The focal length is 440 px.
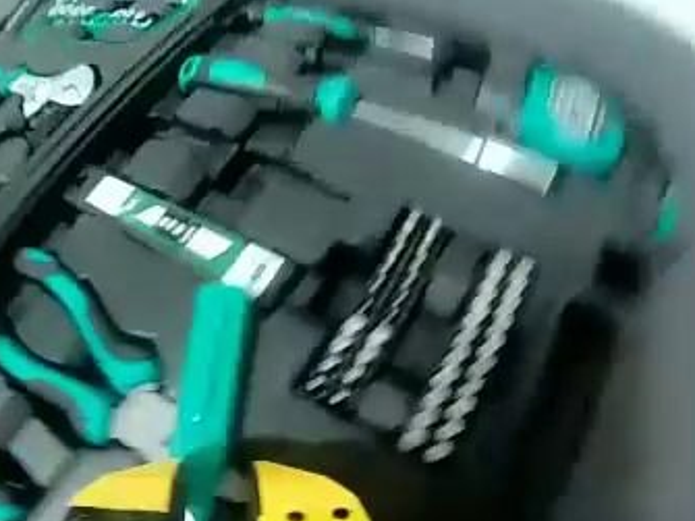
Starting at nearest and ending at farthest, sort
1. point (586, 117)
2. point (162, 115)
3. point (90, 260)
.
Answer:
1. point (90, 260)
2. point (586, 117)
3. point (162, 115)

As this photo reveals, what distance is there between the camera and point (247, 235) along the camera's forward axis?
0.169 meters

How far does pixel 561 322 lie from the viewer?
0.153m

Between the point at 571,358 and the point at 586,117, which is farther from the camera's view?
the point at 586,117

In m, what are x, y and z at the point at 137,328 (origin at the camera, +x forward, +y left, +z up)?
(0.149, 0.077, -0.026)

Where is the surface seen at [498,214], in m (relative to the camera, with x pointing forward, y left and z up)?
(0.173, -0.063, 0.018)

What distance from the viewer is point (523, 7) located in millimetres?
271

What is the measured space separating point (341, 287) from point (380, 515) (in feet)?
0.265

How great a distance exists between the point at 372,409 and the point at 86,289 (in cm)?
12.3

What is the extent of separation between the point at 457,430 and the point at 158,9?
319 mm

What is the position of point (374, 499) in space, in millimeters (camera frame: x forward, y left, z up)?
(126, -13, -75)

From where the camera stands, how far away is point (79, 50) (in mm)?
240

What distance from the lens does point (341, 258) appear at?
0.164 m

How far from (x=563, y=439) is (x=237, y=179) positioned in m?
0.168

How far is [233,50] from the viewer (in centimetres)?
23.2

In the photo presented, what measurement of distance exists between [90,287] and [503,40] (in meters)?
0.261

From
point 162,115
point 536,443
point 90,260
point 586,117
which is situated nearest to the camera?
point 536,443

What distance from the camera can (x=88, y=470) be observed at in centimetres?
12.3

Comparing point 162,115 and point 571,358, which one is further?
point 162,115

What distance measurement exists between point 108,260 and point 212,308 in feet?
0.193

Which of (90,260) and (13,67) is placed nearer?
(90,260)

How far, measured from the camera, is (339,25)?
0.238m

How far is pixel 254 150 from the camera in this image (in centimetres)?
19.2
